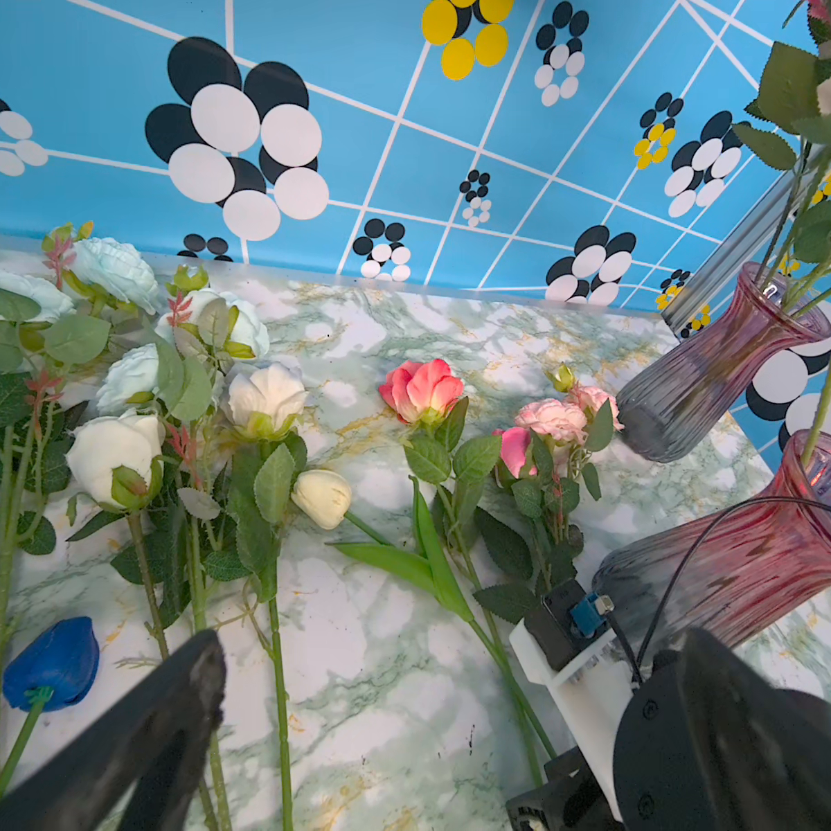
Which direction along each gripper axis, and how far, to get the fingertips on the blue flower at [57, 662]?
[A] right by 200 millimeters; down by 139 millimeters; forward by 93 millimeters
[B] right by 200 millimeters; up by 139 millimeters; forward by 93 millimeters
[C] left by 200 millimeters; up by 139 millimeters; forward by 93 millimeters
[D] left by 200 millimeters; down by 139 millimeters; forward by 93 millimeters
=> D
How far is the fingertip position from the pink flower at [422, 390]?
[A] 334 millimeters
[B] 627 millimeters
[C] 1177 millimeters
[D] 2211 millimeters
=> A
how far is the stem at [136, 523] off the gripper centerline, left or right?
[A] right by 200 millimeters
[B] left by 200 millimeters
=> B
Distance from the jaw tips to the stem at [136, 523] along the approach axis?
[A] 171 millimeters
[B] 41 millimeters
[C] 84 millimeters
=> A
